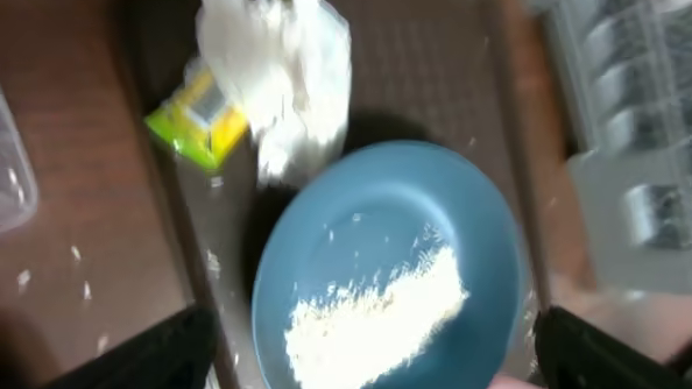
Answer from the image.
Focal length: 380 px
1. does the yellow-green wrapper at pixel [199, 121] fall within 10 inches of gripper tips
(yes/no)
yes
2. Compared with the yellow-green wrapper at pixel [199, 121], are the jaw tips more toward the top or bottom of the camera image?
bottom
